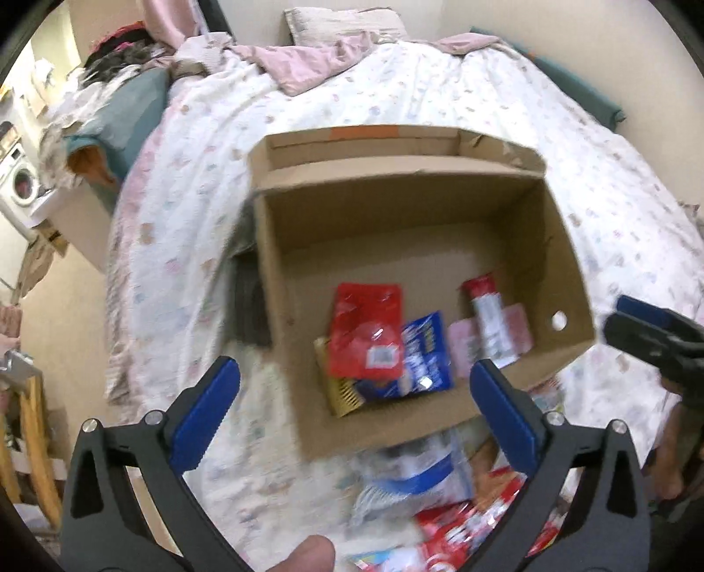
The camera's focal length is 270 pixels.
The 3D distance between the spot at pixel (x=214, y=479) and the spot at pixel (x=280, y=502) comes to 70 millimeters.
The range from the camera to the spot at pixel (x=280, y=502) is 186 millimeters.
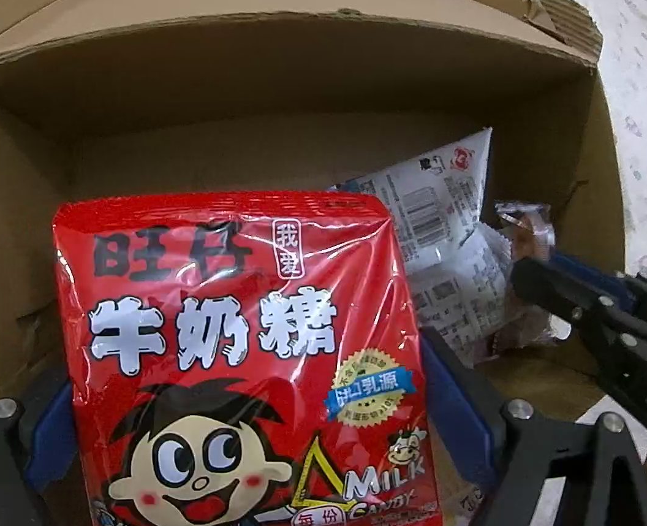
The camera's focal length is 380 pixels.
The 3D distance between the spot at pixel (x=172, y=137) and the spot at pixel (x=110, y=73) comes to 78 millimeters.
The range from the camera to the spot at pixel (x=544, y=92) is 183 millimeters.
